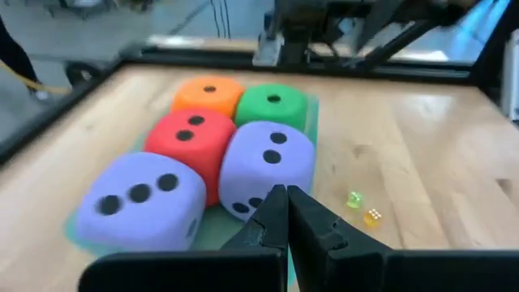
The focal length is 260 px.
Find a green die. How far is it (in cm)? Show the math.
Position in the image: (272, 102)
Opposite edges: (239, 103), (306, 109)
Span in pixels = √((306 - 239)² + (109 - 103)²) = 67 px
Real span ≈ 7.9 cm
Depth = focal length · real span / span in pixels = 260 · 7.9 / 67 = 30.7 cm
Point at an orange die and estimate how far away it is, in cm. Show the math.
Position in the image: (212, 92)
Opposite edges: (178, 91), (238, 98)
Span in pixels = √((238 - 178)² + (98 - 91)²) = 60 px
Real span ≈ 7.6 cm
Depth = focal length · real span / span in pixels = 260 · 7.6 / 60 = 32.9 cm
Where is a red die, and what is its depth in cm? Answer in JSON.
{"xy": [190, 136], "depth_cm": 25.8}
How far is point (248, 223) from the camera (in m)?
0.07
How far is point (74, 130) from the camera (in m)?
0.40
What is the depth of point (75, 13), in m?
3.72
